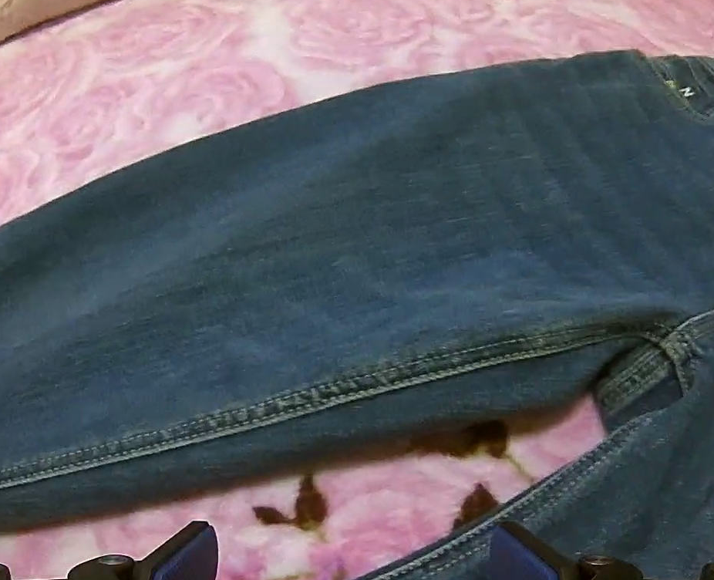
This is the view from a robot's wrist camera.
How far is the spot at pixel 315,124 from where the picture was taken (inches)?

About 12.9 inches.

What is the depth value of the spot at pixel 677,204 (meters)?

About 0.289 meters.

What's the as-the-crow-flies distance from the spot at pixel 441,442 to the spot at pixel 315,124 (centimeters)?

About 19.7 centimeters.

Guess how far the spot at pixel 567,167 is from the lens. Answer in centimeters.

About 30.6 centimeters.

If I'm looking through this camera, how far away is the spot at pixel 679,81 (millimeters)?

About 354 millimeters.

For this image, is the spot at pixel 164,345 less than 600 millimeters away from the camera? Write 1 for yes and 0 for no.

1

